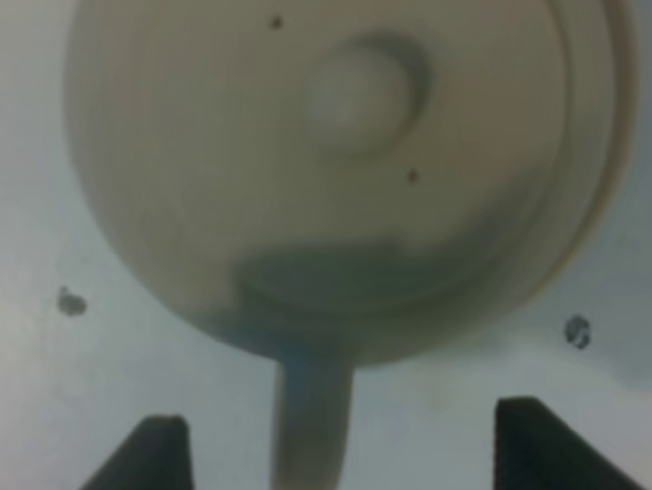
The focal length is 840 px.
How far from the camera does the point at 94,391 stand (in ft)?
0.63

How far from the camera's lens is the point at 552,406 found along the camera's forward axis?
194 millimetres

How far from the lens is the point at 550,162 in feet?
0.58

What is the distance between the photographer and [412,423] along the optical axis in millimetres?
194

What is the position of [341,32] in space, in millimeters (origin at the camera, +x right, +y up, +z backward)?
(3, 43, -172)

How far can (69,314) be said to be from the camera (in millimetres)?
190

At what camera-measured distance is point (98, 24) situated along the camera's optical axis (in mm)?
175

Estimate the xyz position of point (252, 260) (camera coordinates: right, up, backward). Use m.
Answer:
(-0.016, -0.003, -0.182)

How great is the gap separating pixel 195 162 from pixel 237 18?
31mm

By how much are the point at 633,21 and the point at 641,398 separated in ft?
0.27

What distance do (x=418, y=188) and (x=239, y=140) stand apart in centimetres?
3.9

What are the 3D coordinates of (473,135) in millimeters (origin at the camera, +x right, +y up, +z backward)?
(31, 23, -176)

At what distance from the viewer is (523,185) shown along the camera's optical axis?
17.8cm

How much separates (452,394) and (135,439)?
101 mm

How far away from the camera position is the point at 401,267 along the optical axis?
181 mm

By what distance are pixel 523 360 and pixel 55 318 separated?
0.11 m

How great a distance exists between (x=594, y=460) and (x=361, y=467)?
0.341 ft

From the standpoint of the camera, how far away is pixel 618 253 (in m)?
0.19
